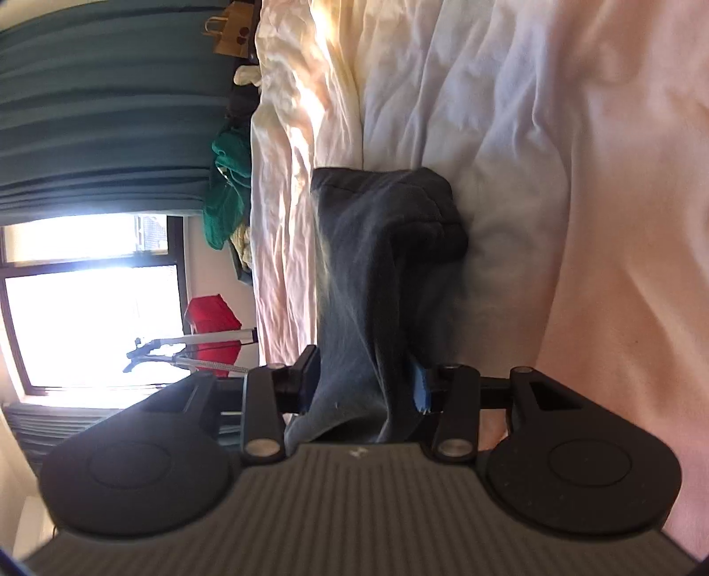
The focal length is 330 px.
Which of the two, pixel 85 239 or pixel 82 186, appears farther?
pixel 85 239

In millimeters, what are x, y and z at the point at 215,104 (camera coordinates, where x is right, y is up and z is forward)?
(-751, 886, 1426)

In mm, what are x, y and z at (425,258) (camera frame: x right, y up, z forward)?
(32, 8, 159)

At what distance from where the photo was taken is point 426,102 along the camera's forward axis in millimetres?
206

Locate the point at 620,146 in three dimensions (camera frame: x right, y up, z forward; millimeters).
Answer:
(102, 51, 93)

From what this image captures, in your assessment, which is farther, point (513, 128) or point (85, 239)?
point (85, 239)

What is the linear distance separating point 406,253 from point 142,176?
5.610ft

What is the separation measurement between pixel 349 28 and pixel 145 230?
70.46 inches

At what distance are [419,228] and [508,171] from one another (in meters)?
0.058

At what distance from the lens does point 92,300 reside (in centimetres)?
152.6

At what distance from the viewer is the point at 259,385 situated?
0.273 ft

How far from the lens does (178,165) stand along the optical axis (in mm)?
1423

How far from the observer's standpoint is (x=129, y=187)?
132.0 cm

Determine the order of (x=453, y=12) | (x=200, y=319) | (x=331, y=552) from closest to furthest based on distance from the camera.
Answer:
1. (x=331, y=552)
2. (x=453, y=12)
3. (x=200, y=319)

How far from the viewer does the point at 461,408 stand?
0.234ft

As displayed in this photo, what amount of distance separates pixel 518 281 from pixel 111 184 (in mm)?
1797

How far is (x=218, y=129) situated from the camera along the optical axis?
4.857 ft

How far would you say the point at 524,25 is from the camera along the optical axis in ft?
0.386

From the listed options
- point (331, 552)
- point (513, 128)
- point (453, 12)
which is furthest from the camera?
point (453, 12)

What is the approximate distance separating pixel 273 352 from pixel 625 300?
23.22 inches

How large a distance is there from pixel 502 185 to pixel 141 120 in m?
1.808

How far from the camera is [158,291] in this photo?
1722 mm

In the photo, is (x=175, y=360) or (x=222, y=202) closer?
(x=175, y=360)
